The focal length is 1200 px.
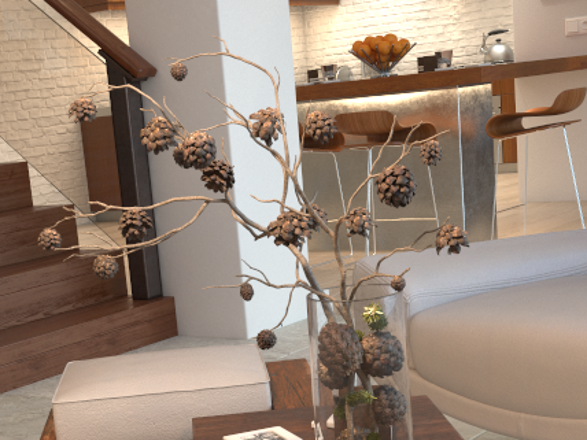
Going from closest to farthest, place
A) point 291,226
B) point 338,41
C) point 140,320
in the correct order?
point 291,226 < point 140,320 < point 338,41

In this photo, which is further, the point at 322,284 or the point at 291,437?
the point at 322,284

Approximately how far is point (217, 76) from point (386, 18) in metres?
7.69

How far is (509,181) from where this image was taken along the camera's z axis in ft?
32.9

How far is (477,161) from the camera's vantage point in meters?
6.46

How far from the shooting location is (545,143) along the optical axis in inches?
327

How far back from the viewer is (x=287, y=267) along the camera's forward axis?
479 cm

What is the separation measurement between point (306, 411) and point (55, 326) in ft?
8.11

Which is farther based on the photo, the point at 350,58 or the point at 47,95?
the point at 350,58

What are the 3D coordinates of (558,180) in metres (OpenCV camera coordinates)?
(1.74, -0.24, 8.27)

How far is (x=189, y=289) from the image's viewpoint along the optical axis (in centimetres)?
470

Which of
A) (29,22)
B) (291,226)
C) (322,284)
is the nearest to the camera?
(291,226)

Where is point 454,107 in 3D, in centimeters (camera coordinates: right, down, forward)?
(80, -55, 630)

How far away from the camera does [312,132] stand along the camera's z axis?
54.5 inches

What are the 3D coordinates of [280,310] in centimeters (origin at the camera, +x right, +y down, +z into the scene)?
(-5, 36, 474)

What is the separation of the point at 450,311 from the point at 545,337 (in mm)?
294

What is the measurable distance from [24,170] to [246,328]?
127cm

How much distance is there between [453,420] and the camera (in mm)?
3249

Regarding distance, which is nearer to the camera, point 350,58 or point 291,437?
point 291,437

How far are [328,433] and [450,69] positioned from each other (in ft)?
16.6

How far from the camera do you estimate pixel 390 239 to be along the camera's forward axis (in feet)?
21.7

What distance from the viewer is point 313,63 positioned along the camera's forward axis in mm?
12498
